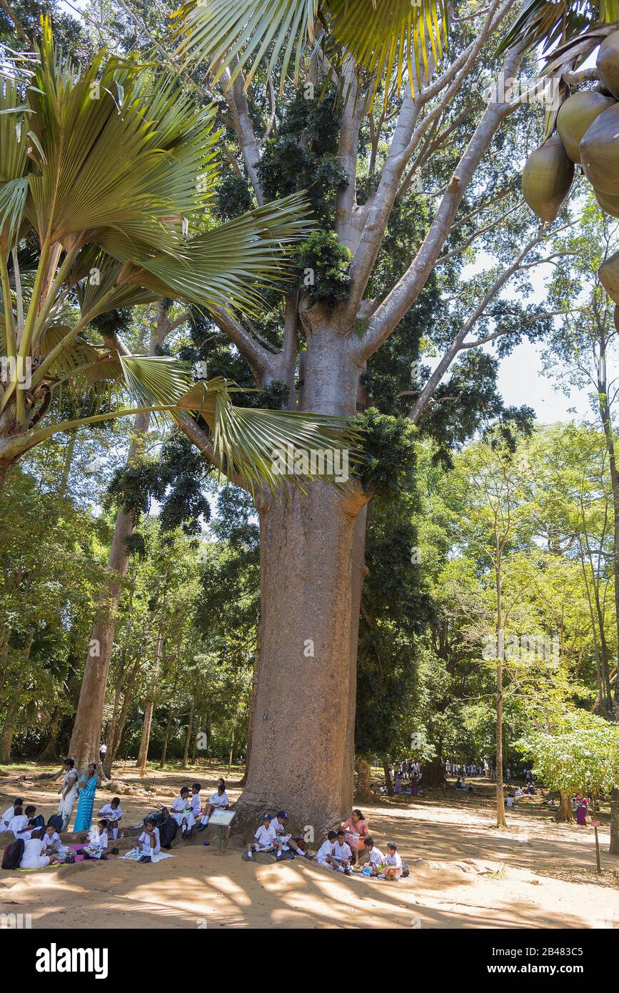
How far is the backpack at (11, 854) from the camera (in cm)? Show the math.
Opposite edges: (17, 838), (9, 870)
Actual size ≈ 37.5 cm
Size in pixels = sqrt((17 - 9)^2 + (870 - 838)^2) = 33 px
Focal length ≈ 700 px
Depth = focal length * actual size / size in pixels = 700 * 37.5 / 33 = 795.5 cm
